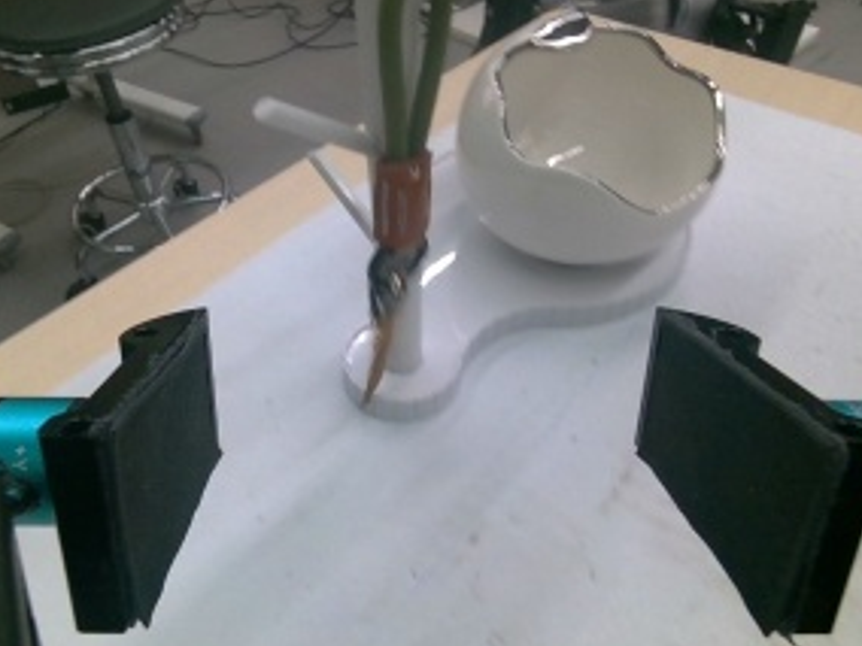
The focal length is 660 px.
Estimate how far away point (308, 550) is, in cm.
27.3
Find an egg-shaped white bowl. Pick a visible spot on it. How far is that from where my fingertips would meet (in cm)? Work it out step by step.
Where the fingertips would meet: pixel (426, 389), depth: about 11.4 cm
Egg-shaped white bowl: pixel (590, 137), depth: about 37.1 cm
Forward = object depth - fingertip depth = 37.1 - 11.4 = 25.7 cm
Right of the fingertips: about 11.4 cm
Down from the fingertips: about -12.5 cm
Straight-line distance = sqrt(forward^2 + right^2 + down^2) = sqrt(25.7^2 + 11.4^2 + (-12.5)^2) = 30.8 cm
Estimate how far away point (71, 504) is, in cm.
7.2
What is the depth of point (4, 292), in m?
1.332
